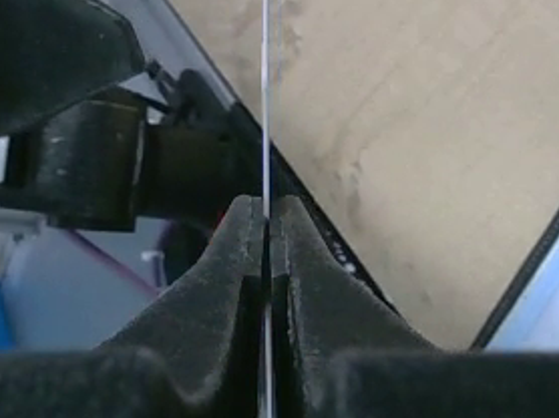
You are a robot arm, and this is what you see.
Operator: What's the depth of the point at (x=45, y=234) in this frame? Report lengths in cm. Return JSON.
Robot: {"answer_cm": 82.4}
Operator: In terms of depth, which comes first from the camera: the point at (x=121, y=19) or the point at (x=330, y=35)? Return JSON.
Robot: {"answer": "point at (x=121, y=19)"}
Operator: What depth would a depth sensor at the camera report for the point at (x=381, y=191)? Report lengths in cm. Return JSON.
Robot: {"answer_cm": 43.2}
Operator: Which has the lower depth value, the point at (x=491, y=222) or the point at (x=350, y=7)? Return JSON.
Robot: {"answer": "point at (x=491, y=222)"}
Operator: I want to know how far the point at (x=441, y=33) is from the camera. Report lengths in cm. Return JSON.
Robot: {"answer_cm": 40.2}
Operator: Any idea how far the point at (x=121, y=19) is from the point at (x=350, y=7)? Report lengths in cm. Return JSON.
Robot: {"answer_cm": 31.6}
